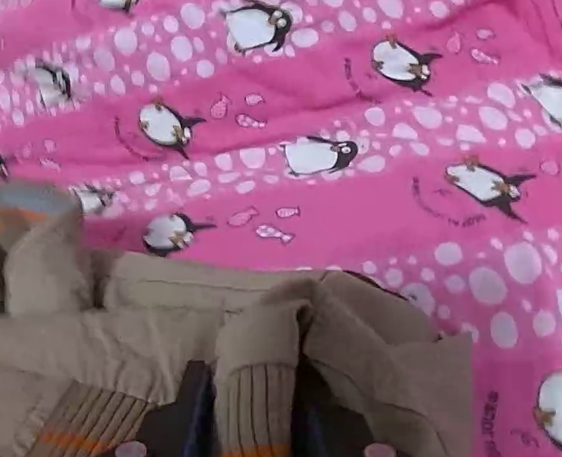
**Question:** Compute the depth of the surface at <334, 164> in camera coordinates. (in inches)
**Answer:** 10.5 inches

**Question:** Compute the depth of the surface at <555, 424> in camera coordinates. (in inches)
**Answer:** 4.2 inches

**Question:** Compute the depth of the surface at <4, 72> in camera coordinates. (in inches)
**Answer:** 12.0 inches

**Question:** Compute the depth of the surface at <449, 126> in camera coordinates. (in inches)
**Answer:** 9.8 inches

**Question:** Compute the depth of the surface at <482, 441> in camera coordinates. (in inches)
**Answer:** 4.4 inches

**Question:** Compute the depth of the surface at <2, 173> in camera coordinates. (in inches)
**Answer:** 12.9 inches

